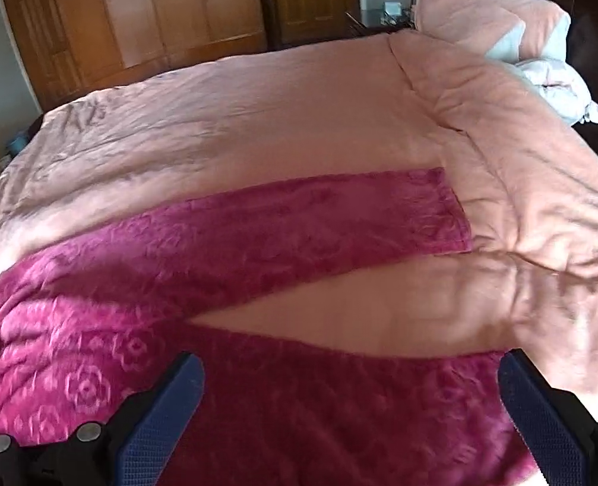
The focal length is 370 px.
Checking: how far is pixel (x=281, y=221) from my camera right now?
Estimated at 58.1 cm.
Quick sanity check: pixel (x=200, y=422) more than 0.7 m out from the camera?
No.
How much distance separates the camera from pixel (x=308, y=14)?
Depth: 309.2 cm.
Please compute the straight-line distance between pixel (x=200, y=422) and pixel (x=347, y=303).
24.8 cm or so.
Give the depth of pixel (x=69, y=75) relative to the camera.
288.0 cm.
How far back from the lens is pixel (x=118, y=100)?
Maybe 141.6 cm.
